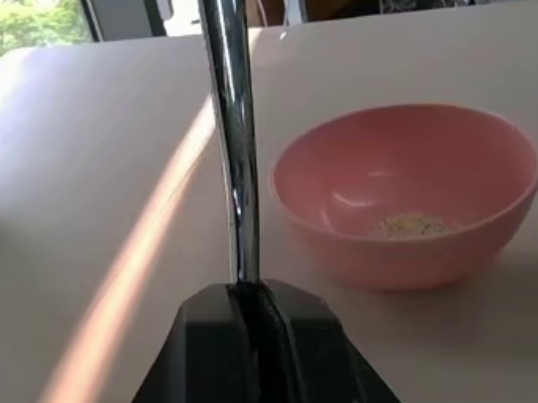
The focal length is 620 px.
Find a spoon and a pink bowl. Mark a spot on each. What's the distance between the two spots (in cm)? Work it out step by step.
Spoon: pixel (227, 85), depth ≈ 9.3 cm
Pink bowl: pixel (408, 199), depth ≈ 32.9 cm
Difference across the image ≈ 11.4 cm
Depth difference = 32.9 - 9.3 = 23.6 cm
Straight-line distance = √(difference across the image² + depth difference²) = √(11.4² + 23.6²) = 26.2 cm
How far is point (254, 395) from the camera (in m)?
0.067
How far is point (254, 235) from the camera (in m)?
0.102
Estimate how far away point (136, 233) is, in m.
0.383
